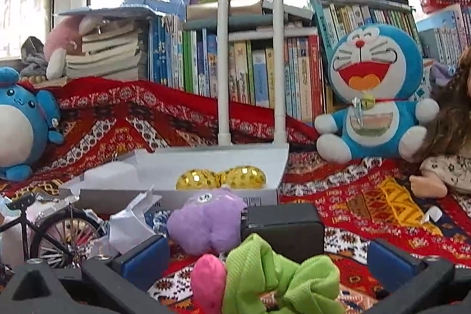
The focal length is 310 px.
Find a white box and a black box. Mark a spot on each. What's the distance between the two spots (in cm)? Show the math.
White box: at (208, 158), depth ≈ 54.1 cm
Black box: at (283, 227), depth ≈ 24.3 cm
Difference across the image ≈ 13.3 cm
Depth difference = 54.1 - 24.3 = 29.8 cm
Distance = √(difference across the image² + depth difference²) = √(13.3² + 29.8²) = 32.6 cm
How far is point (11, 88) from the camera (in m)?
0.48
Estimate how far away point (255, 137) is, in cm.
61.1
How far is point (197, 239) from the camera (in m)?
0.27
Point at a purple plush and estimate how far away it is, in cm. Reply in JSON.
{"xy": [208, 219], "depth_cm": 27.4}
